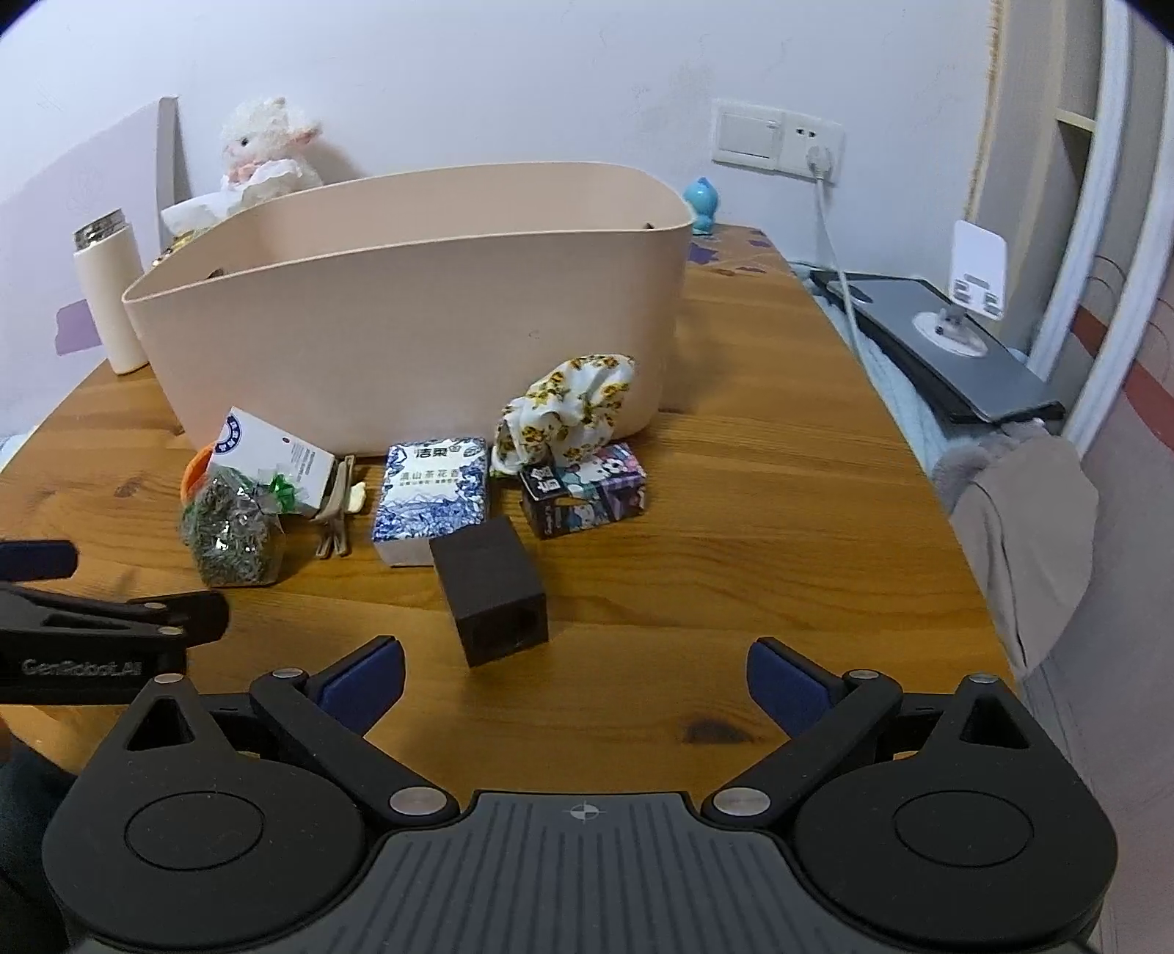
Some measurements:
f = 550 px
Suppose the stand seen at x=954, y=331 gets flicked horizontally so it leaves the picture as soon as possible. Does it go left or right? -> Right
If the photo were rotated 90 degrees clockwise, which would be further right: the floral scrunchie or the blue figurine? -> The blue figurine
